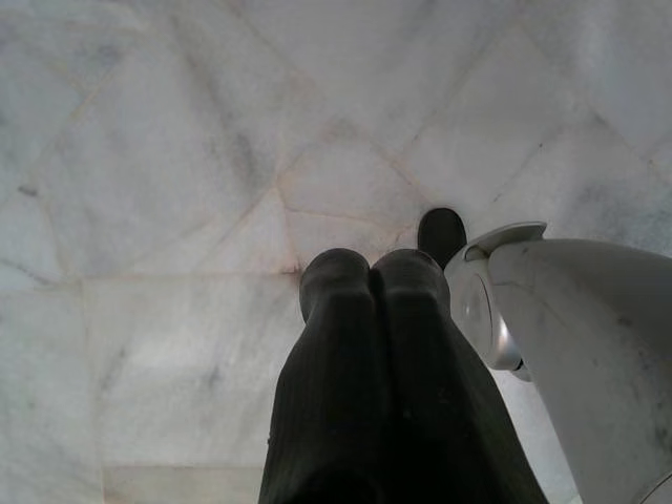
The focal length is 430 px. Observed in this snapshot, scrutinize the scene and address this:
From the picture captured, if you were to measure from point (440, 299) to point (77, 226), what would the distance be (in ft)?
2.33

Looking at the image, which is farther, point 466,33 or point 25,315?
point 25,315

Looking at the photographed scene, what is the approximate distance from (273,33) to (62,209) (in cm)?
41.6

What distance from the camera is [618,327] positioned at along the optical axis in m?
0.14

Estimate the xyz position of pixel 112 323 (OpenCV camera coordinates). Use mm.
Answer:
(-345, 116, 659)

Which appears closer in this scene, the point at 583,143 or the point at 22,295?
the point at 583,143

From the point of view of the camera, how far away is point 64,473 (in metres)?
0.69

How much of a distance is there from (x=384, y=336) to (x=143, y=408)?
71.4 cm

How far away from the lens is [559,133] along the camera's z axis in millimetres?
588

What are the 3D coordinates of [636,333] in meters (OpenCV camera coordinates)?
(0.099, 0.028, 0.137)

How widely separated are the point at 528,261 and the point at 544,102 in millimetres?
465

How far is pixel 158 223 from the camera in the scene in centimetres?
64.0

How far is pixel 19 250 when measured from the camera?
66.4 cm

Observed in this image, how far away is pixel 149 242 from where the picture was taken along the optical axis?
2.111ft

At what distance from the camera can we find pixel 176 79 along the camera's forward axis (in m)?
0.62

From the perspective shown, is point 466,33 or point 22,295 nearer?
point 466,33

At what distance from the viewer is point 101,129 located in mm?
636

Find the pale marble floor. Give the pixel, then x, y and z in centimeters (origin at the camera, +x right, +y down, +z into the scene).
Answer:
(159, 158), at (-26.1, -13.6, 63.1)
